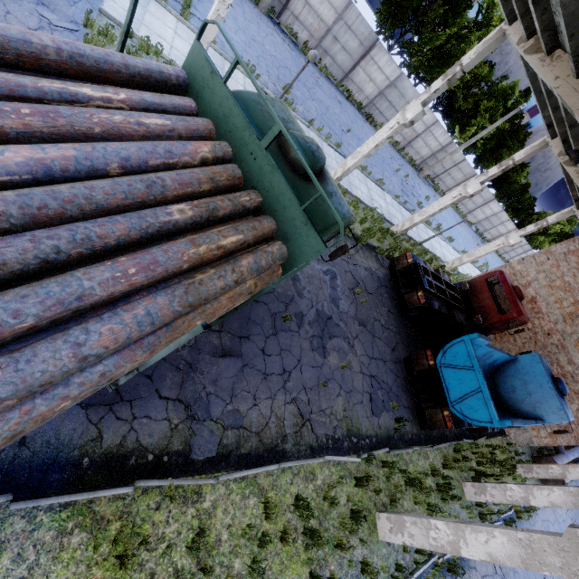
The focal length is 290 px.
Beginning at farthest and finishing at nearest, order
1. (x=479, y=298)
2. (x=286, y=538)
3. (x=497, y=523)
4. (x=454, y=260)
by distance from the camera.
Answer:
1. (x=454, y=260)
2. (x=479, y=298)
3. (x=497, y=523)
4. (x=286, y=538)

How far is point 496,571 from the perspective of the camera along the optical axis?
10.6 metres

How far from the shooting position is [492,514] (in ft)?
38.6

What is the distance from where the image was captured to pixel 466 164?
1160 inches

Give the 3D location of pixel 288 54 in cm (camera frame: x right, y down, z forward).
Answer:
(-8, -1429, 1762)

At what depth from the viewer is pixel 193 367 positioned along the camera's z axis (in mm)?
6199

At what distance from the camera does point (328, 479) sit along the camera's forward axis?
7.40 metres

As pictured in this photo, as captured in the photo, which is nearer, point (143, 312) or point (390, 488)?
point (143, 312)

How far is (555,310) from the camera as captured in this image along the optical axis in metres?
16.7

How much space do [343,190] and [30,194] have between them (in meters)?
13.8

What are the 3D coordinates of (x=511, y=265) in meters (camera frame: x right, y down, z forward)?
(14.54, -1.57, 18.95)

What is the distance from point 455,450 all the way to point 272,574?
963 cm

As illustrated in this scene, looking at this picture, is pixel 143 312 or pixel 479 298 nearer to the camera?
pixel 143 312

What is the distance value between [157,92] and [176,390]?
5.05 meters

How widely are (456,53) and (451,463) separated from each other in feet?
94.2

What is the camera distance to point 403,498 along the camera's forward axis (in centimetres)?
895

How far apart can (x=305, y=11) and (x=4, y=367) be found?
24.6 metres

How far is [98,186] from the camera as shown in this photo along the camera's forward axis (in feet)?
8.26

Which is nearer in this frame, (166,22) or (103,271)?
(103,271)

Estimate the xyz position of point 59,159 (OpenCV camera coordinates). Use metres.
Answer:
(-1.92, -1.08, 2.41)

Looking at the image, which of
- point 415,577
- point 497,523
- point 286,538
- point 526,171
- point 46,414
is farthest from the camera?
point 526,171

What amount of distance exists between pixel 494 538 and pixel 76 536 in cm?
772

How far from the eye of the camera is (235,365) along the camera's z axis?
6699 mm
